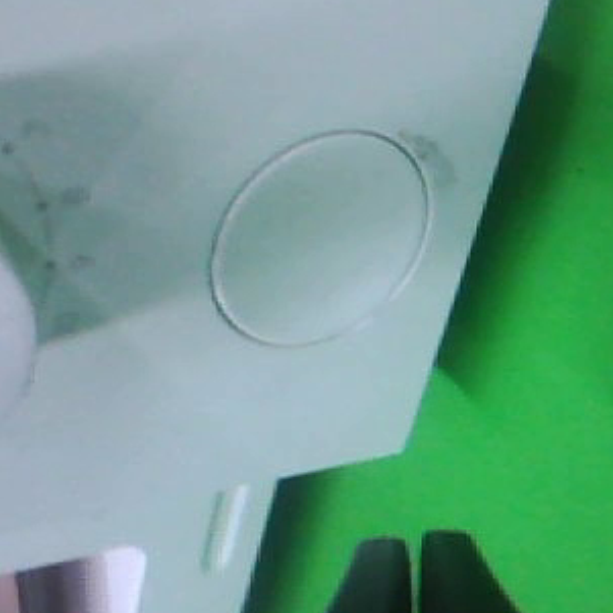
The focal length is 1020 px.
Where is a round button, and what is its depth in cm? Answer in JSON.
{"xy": [322, 235], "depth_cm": 14.1}
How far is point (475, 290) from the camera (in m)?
0.188
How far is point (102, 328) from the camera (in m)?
0.130
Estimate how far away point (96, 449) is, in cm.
14.2
